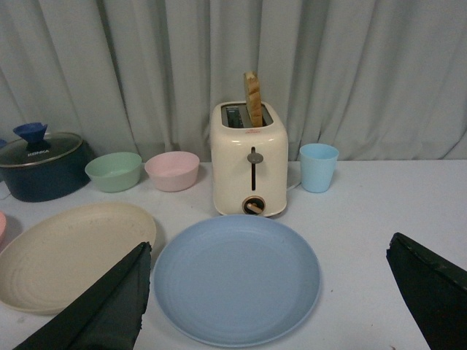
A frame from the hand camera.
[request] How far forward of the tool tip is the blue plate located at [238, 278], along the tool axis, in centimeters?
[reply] 20.6 cm
